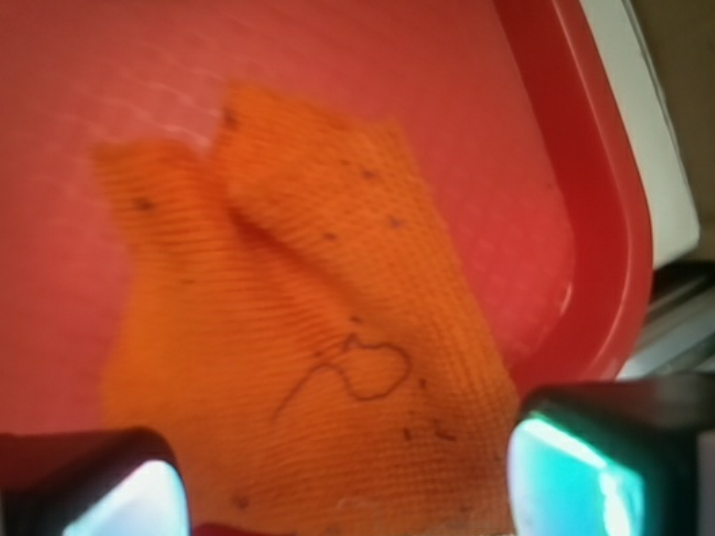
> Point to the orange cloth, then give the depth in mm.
(302, 359), 98 mm
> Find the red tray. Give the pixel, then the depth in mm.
(539, 183), 140 mm
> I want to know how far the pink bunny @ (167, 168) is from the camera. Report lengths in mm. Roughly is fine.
not visible
